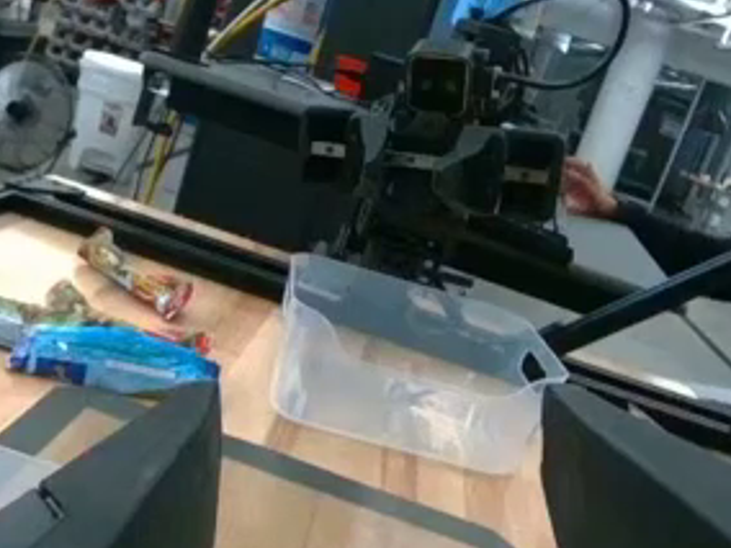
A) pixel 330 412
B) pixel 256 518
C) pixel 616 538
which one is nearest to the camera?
pixel 616 538

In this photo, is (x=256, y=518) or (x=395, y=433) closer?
(x=256, y=518)

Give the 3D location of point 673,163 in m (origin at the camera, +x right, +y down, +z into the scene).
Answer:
(1.621, -0.588, 4.546)

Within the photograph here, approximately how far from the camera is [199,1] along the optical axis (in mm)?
1108

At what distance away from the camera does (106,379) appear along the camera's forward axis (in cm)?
53.3

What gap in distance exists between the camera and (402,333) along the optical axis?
65.3 cm

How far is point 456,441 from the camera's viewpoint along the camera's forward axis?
59.2cm

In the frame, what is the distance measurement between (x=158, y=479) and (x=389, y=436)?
52.4 cm

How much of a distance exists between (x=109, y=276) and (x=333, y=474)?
0.329 metres

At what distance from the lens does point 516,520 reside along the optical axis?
21.35 inches

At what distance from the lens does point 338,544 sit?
466 mm

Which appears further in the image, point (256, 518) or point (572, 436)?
point (256, 518)

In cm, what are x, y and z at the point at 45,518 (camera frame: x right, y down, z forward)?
(-2.6, 2.0, 6.7)

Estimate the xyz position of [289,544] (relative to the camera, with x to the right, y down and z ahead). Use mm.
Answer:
(-42, 148, 453)

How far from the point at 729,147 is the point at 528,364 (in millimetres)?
4280

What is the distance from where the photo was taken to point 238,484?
19.37 inches

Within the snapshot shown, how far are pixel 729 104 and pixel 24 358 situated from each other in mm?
4533

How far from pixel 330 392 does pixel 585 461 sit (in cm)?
49.1

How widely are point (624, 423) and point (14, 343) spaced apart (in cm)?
51.9

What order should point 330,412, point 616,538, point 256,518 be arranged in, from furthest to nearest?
point 330,412 → point 256,518 → point 616,538

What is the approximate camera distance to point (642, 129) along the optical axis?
4561mm

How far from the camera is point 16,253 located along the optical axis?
0.704 metres
